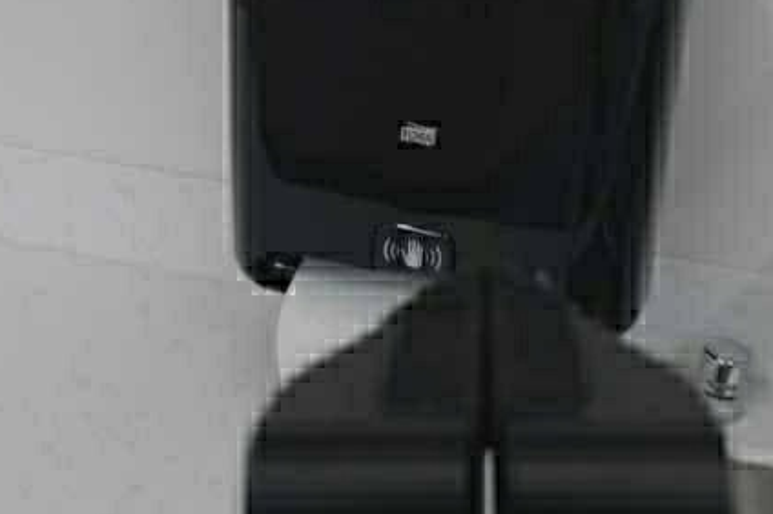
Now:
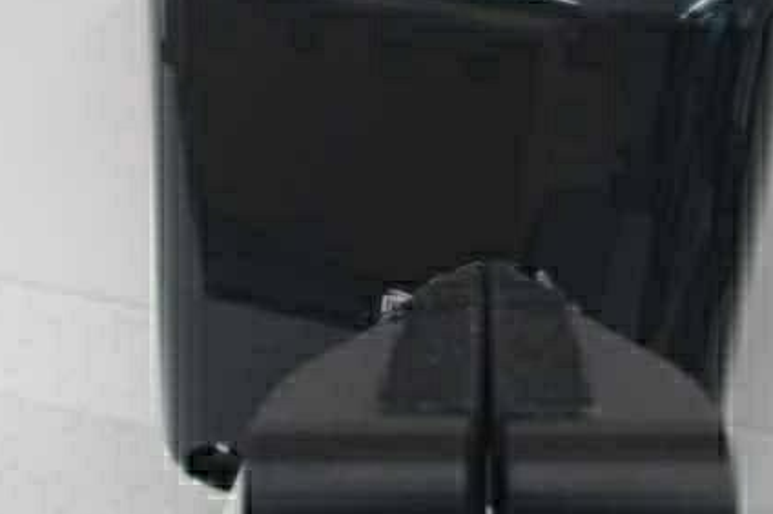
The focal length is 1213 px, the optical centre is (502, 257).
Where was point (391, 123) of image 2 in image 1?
[405, 0]
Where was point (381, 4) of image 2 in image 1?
out of view
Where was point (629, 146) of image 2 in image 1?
[577, 13]
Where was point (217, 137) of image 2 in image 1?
[278, 15]
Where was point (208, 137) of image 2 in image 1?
[271, 15]
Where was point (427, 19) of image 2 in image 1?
out of view
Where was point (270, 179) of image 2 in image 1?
[317, 45]
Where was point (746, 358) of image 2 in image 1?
[679, 199]
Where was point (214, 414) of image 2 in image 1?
[273, 230]
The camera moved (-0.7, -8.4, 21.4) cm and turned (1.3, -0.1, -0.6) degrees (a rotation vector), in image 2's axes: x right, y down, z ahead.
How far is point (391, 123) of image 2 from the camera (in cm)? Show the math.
Match in image 1: (405, 0)
Lens distortion: small
Without the rotation = (405, 0) rotated by (-1.3, 0.1, 0.6) degrees = (410, 28)
Disparity in y = 28 - 123 = -95 px
Pixels from centre = 28 - 257 = -229 px
Depth = (focal length * move down - pixels from centre * move ahead) / disparity = (1213 * (-8.4) - (-229) * 21.4) / (-95) = (-10189.2 - (-4900.6)) / (-95) = -5288.6 / (-95) = 55.7 cm
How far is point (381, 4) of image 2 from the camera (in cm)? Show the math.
Match in image 1: out of view, so can't triangulate
Depth by eye: about 53.2 cm
